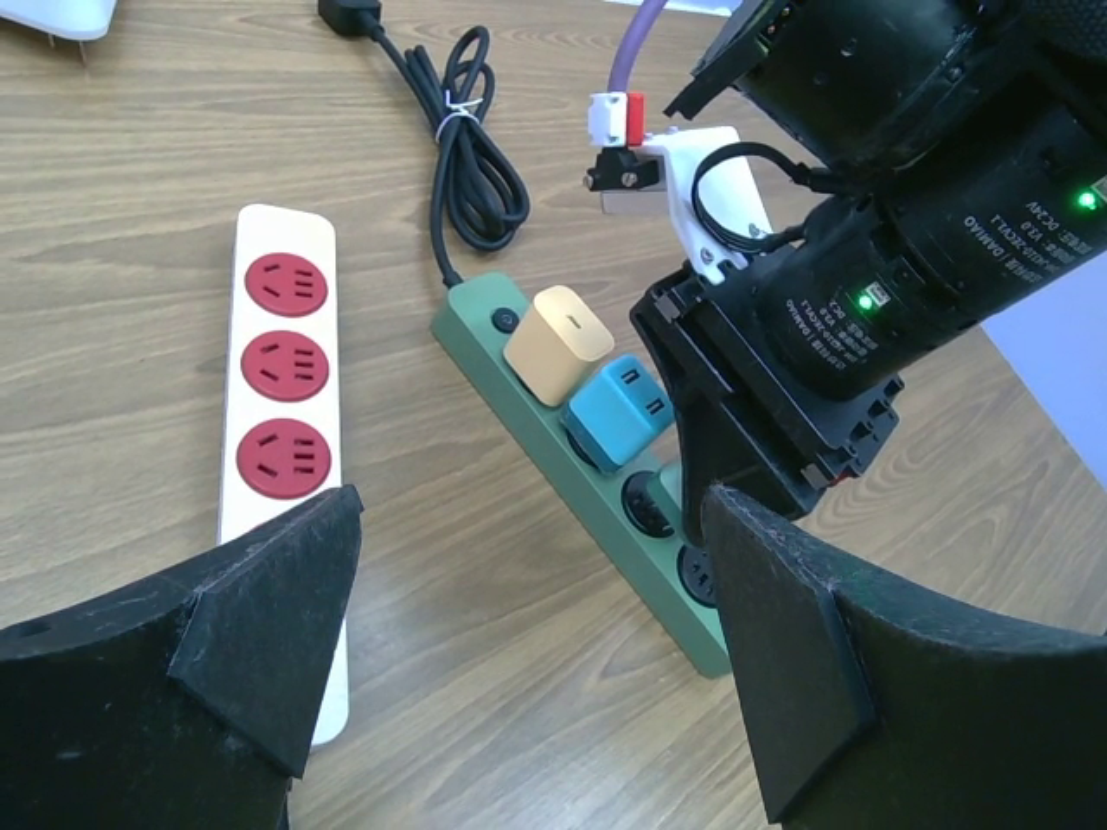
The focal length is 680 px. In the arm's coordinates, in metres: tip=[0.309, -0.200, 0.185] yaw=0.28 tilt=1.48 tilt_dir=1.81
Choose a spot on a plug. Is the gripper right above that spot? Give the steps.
Plug: pixel (620, 410)
Going straight down, the gripper lands at: (373, 672)
Error right in the image ≈ 0.083 m
Error up in the image ≈ 0.108 m
Image right, in the arm's axes = (cos(yaw), sin(yaw)) = (cos(0.28), sin(0.28)) = (0.961, 0.276)
Image up, in the arm's axes = (-sin(yaw), cos(yaw)) = (-0.276, 0.961)
Move = error right × image right + error up × image up = 0.083 × (0.961, 0.276) + 0.108 × (-0.276, 0.961) = (0.050, 0.127) m
Target = tip + move = (0.309, -0.200) + (0.050, 0.127) = (0.359, -0.073) m
Distance to move = √(0.050² + 0.127²) = 0.136 m
Lined up (within 0.02 m)? 0.136 ≥ 0.02, so no
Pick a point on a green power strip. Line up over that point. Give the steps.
Green power strip: pixel (462, 327)
Going straight down, the gripper lands at: (373, 672)
Error right in the image ≈ 0.017 m
Error up in the image ≈ 0.170 m
Image right, in the arm's axes = (cos(yaw), sin(yaw)) = (cos(0.28), sin(0.28)) = (0.961, 0.276)
Image up, in the arm's axes = (-sin(yaw), cos(yaw)) = (-0.276, 0.961)
Move = error right × image right + error up × image up = 0.017 × (0.961, 0.276) + 0.170 × (-0.276, 0.961) = (-0.031, 0.168) m
Target = tip + move = (0.309, -0.200) + (-0.031, 0.168) = (0.278, -0.032) m
Distance to move = √((-0.031)² + 0.168²) = 0.171 m
Already lined up (within 0.02 m)? 0.171 ≥ 0.02, so no
